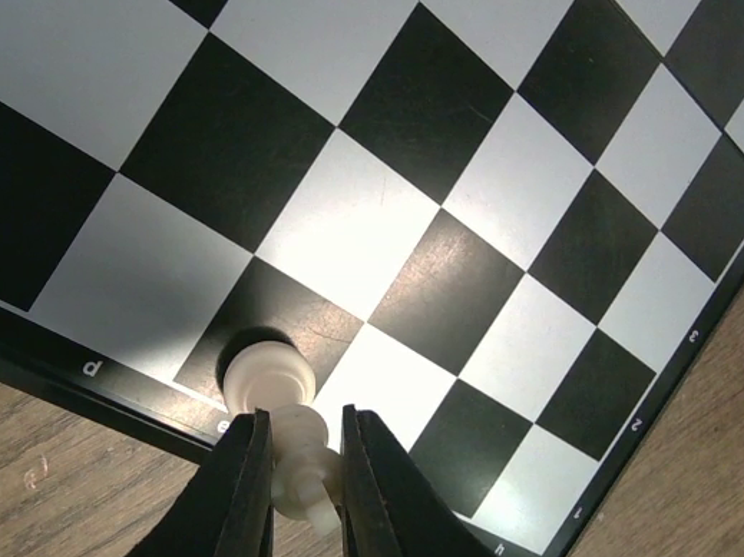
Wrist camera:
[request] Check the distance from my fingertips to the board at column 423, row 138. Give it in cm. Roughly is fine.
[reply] 7 centimetres
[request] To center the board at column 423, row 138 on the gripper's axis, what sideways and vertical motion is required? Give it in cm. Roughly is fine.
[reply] right: 3 centimetres, up: 4 centimetres
